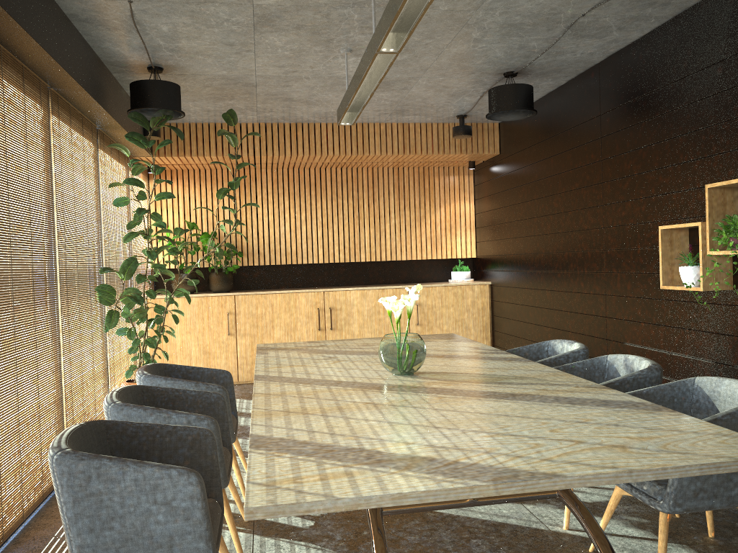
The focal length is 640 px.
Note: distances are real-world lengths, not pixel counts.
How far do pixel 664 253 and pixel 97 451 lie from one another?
4217 millimetres

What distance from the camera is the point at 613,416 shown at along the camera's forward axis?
2.70m

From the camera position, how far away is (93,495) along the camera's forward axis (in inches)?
97.5

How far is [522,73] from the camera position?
651 cm

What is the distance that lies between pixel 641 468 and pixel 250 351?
7.30 meters

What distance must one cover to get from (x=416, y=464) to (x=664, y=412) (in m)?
1.24

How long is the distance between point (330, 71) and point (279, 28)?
1225mm

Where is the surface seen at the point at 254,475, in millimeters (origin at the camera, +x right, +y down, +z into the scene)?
(-378, 656, 2104)

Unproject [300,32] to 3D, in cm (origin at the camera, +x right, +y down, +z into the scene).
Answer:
(-56, -197, 516)

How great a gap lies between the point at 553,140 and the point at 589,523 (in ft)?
17.9

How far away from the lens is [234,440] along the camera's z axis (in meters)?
4.37

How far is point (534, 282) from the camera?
7919 millimetres

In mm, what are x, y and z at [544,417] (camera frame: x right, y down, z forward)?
(750, 602, 2732)

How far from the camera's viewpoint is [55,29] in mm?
4383

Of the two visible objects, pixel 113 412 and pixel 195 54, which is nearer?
pixel 113 412

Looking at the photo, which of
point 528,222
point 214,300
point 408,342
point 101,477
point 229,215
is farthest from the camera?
point 229,215

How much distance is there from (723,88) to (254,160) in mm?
6628

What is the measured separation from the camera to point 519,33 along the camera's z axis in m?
5.36

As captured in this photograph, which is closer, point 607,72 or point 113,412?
point 113,412

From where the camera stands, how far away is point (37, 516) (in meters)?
4.27

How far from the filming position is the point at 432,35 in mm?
5335

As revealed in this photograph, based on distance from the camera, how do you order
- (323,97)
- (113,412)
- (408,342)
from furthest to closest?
(323,97) → (408,342) → (113,412)

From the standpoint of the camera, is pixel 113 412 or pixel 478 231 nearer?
pixel 113 412
